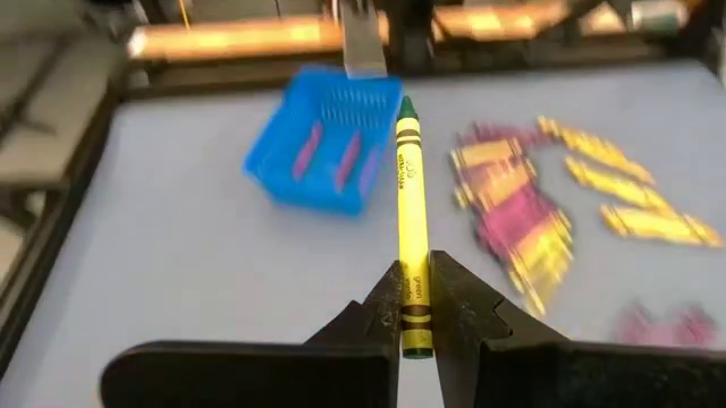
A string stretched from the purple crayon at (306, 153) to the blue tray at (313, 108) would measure 65 mm.
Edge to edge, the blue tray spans 116 mm.
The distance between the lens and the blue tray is 419 mm.
